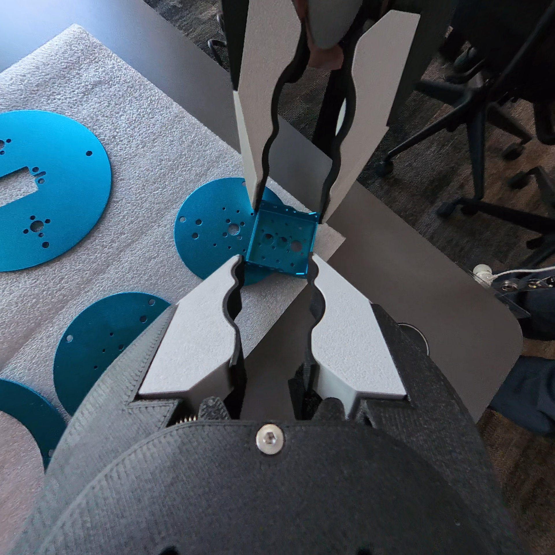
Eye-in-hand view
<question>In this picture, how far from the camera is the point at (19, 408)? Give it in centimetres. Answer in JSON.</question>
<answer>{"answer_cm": 13.1}</answer>
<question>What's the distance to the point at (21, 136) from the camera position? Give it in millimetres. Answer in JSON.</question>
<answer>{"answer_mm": 165}</answer>
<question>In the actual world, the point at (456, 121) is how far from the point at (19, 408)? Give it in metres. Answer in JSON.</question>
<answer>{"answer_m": 1.366}</answer>
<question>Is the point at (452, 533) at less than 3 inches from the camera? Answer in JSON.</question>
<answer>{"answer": true}</answer>
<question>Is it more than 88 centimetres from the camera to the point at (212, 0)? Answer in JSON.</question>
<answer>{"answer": true}</answer>
